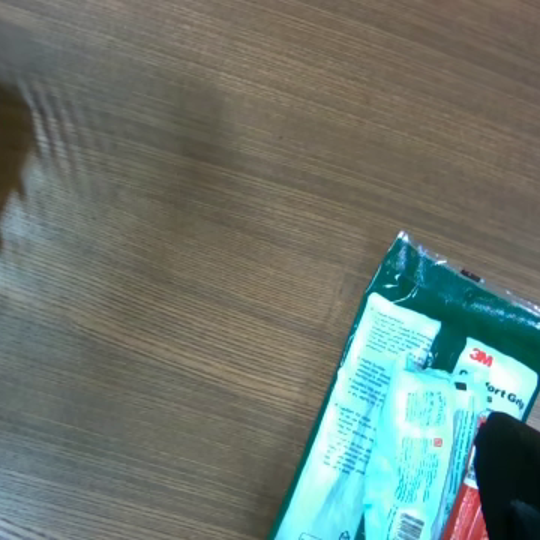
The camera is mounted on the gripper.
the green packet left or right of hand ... Right
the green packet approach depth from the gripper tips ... 20.5 cm
